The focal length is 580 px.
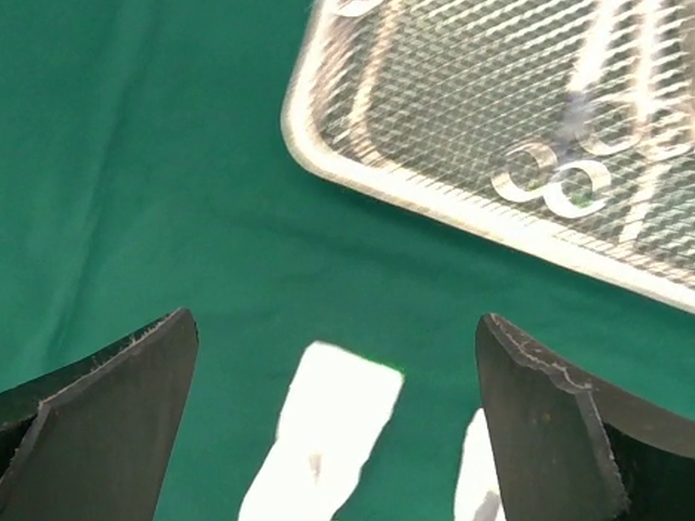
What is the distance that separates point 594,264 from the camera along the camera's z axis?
0.227m

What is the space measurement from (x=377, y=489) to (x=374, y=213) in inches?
5.63

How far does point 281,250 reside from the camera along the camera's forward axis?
0.303 metres

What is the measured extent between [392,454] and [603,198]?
0.168 m

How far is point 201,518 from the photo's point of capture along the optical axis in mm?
308

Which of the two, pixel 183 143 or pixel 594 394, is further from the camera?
pixel 183 143

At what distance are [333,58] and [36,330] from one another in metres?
0.213

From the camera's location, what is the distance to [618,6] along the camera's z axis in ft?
0.932

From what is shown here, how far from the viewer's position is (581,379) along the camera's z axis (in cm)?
9.8

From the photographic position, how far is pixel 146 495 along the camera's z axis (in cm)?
11.6

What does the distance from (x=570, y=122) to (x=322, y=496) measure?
228 mm

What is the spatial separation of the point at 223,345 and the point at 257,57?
15.1 centimetres

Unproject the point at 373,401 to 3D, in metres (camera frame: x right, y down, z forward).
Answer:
(0.013, 0.072, 0.298)

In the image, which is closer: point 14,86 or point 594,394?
point 594,394

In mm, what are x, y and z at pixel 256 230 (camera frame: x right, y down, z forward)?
(-47, -15, 304)

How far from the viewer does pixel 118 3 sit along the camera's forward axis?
30.8 centimetres

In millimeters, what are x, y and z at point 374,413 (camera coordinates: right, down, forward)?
(14, 78, 298)

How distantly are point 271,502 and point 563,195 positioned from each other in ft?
0.715

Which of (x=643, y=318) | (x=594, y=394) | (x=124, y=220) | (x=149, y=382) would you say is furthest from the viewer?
(x=124, y=220)

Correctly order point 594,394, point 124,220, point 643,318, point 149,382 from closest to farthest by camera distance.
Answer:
point 594,394 → point 149,382 → point 643,318 → point 124,220

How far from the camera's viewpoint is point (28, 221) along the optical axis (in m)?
0.313

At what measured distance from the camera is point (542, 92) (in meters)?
0.288

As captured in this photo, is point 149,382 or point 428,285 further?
point 428,285
